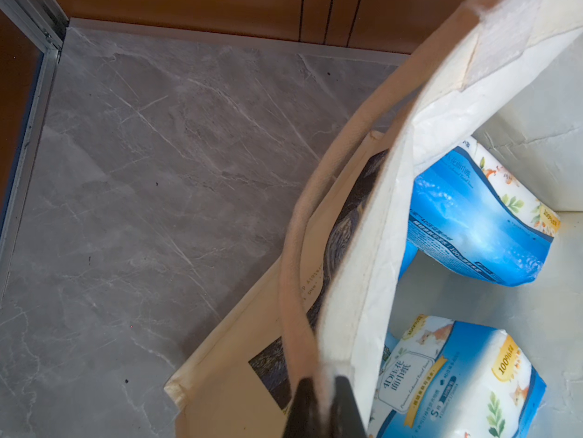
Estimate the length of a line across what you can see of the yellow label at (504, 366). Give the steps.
True size ≈ 2.7 cm
Opposite edges: (499, 379), (515, 344)
Size in pixels = sqrt((515 - 499)^2 + (379 - 344)^2) = 38 px
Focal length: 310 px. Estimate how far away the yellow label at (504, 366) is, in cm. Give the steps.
Distance from the camera = focal length * true size / size in pixels = 310 * 2.7 / 38 = 22.0 cm
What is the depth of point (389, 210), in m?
0.113
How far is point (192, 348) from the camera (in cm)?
34.0
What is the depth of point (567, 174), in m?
0.237
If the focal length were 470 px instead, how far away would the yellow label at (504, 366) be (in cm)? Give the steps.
Distance from the camera = focal length * true size / size in pixels = 470 * 2.7 / 38 = 33.4 cm
